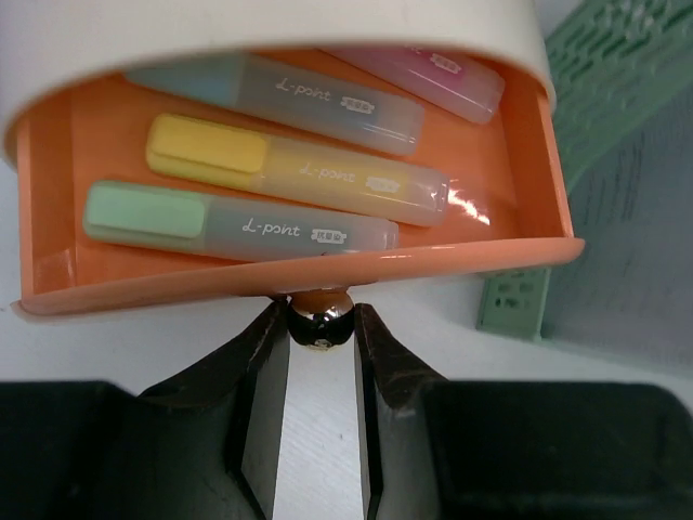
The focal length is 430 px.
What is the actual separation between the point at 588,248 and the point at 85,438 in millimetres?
323

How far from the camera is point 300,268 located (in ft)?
0.337

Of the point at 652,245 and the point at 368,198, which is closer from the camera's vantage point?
the point at 368,198

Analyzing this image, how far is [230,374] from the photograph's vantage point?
84 mm

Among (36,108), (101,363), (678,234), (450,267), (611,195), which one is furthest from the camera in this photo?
(101,363)

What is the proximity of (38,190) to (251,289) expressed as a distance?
87mm

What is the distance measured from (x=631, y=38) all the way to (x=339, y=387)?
307 millimetres

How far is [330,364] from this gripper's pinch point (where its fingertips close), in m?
0.211

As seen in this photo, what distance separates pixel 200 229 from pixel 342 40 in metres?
0.079

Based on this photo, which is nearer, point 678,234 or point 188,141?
point 188,141

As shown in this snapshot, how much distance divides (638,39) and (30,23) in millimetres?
291

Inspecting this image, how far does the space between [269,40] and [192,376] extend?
7.9cm

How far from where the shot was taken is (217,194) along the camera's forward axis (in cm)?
16.2

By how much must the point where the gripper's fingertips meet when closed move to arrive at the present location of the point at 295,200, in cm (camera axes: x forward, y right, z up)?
(1.5, -1.1, 4.1)

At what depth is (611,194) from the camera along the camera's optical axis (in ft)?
0.964

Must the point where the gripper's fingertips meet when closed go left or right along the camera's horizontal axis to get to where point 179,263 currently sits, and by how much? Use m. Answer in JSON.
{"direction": "left", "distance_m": 0.054}

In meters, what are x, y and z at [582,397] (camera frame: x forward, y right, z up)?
(0.033, 0.019, -0.011)

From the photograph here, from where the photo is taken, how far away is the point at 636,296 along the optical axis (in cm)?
23.9

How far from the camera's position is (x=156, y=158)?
0.154m

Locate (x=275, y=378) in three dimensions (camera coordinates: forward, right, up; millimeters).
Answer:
(112, -16, -30)

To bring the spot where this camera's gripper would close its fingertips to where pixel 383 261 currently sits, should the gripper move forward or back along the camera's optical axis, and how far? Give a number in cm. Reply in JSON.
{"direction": "back", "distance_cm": 4.6}

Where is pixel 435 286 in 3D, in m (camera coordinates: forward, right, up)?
(0.363, 0.083, -0.019)

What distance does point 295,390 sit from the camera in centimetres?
34.6

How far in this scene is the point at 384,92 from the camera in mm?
166

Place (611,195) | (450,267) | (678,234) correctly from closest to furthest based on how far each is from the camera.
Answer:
(450,267) → (678,234) → (611,195)

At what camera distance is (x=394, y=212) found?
165 mm

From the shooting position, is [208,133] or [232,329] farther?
[232,329]
